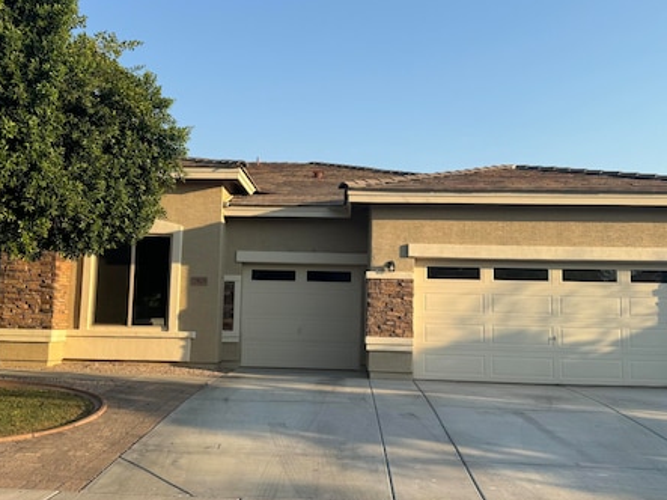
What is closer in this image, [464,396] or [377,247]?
[464,396]

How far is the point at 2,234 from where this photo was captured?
287 inches

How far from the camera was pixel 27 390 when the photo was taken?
996 cm

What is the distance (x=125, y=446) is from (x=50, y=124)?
3.72 metres

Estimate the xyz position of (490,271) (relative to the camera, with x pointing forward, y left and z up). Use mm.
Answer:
(12995, -3104, -433)

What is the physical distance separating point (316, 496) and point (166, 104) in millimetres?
6073

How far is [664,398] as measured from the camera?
11.4m

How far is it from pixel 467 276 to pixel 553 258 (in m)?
1.67

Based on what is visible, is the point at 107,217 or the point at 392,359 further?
the point at 392,359

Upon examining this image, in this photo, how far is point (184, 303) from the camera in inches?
531

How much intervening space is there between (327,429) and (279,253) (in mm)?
6281

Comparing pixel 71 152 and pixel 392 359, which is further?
pixel 392 359

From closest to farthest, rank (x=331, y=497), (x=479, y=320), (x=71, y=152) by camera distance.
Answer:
(x=331, y=497) < (x=71, y=152) < (x=479, y=320)

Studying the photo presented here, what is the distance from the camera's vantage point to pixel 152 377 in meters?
12.2

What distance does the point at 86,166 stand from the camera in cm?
789

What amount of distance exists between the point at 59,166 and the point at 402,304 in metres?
7.39

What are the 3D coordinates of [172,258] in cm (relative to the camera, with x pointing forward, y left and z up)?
(1355, 342, -18)

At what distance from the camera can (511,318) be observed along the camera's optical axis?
12862mm

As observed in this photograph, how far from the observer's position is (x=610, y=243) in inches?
505

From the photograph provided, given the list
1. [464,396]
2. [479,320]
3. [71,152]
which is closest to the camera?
[71,152]

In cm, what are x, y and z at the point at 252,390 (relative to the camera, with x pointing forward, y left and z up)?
(1097, 139, -240)

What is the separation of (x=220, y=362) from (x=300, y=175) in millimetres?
7997

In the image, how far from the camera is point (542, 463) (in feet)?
23.5
